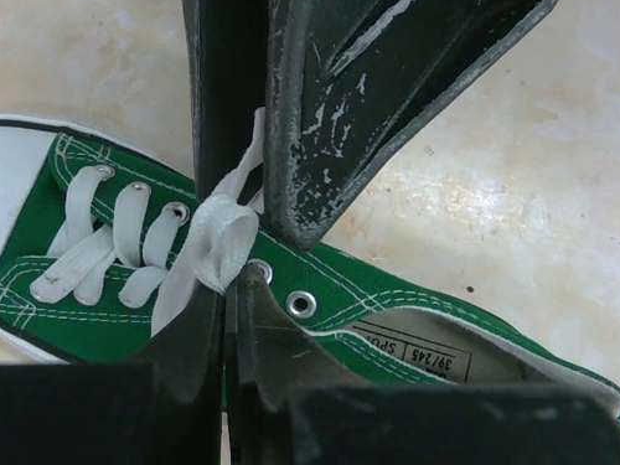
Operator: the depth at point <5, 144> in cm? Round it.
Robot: 19 centimeters
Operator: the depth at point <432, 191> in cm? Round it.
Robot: 25 centimeters
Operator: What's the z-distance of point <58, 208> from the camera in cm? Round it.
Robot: 18 centimeters
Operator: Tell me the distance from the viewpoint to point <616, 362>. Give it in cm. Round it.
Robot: 24 centimeters
